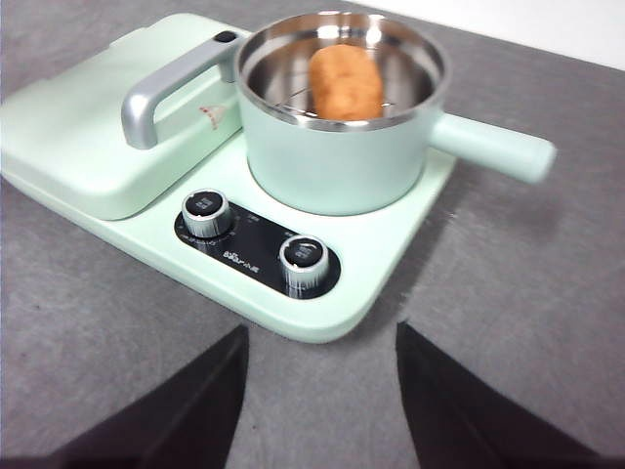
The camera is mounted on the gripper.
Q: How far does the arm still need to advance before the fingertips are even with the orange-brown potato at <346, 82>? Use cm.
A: 23.2
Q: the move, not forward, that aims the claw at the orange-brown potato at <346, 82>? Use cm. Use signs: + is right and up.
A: 1.8, 5.8
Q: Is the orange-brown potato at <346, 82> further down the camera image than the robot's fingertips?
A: no
